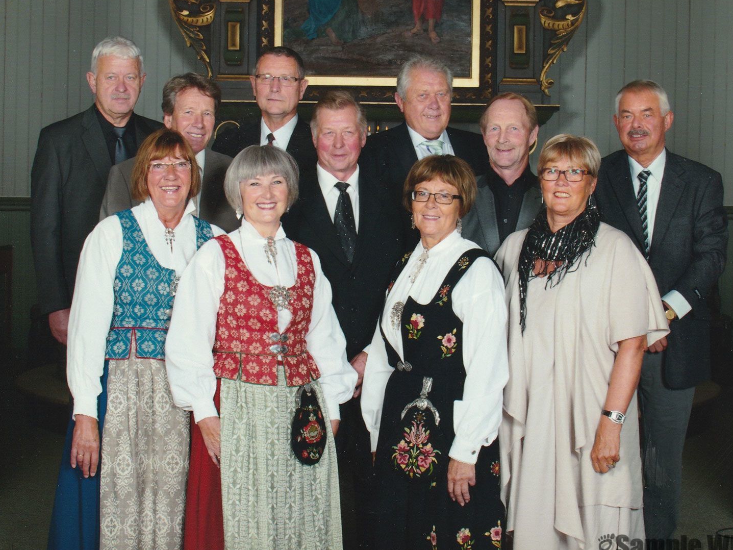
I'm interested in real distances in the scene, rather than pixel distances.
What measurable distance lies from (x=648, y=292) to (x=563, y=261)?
31 centimetres

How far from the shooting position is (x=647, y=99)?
118 inches

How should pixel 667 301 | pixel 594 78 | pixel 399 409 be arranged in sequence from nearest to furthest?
pixel 399 409 < pixel 667 301 < pixel 594 78

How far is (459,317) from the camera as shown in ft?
7.38

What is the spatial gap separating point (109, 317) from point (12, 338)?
12.3 feet

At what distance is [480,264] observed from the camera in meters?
2.26

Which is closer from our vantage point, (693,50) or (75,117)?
(75,117)

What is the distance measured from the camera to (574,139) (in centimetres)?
240

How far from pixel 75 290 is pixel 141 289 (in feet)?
0.66

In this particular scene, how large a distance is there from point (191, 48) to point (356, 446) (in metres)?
4.40

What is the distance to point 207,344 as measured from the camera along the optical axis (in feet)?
7.18

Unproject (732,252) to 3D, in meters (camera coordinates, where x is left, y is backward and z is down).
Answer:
(-2.76, -5.71, -0.17)

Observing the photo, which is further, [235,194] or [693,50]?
[693,50]

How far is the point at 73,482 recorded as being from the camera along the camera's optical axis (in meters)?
2.32

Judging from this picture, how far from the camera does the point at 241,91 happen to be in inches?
221

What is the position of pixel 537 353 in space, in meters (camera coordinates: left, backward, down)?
(-0.53, -2.36, 0.24)

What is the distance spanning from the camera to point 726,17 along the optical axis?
5.73 meters

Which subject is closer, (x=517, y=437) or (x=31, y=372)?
(x=517, y=437)

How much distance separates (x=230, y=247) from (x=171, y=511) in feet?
2.68

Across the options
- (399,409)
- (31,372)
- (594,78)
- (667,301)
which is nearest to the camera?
(399,409)

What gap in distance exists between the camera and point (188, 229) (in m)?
2.44

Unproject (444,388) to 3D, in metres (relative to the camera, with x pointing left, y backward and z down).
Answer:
(-0.23, -2.25, 0.34)

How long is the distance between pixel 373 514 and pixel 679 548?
143cm
